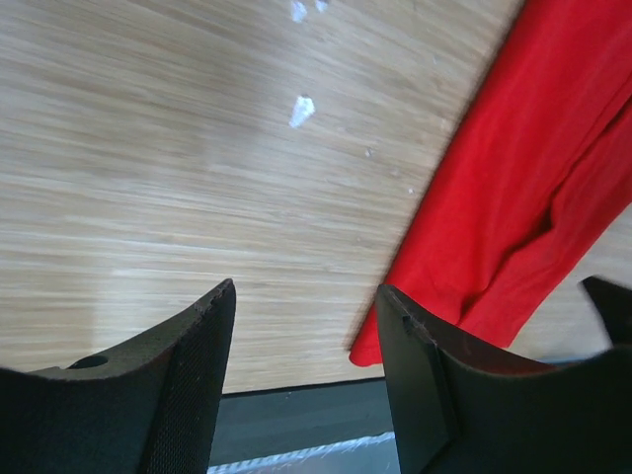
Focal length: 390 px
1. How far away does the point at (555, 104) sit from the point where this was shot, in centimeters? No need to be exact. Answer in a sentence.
In this image, the depth of the point at (555, 104) is roughly 23 cm.
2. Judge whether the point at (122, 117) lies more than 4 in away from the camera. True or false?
True
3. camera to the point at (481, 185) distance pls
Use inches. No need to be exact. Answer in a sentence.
The point at (481, 185) has a depth from the camera of 10 in.
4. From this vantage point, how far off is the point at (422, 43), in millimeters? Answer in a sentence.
The point at (422, 43) lies at roughly 180 mm from the camera.
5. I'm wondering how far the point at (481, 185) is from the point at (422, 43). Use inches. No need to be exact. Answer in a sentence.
The vector from the point at (422, 43) to the point at (481, 185) has a length of 4 in.
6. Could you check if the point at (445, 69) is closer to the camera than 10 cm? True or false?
False
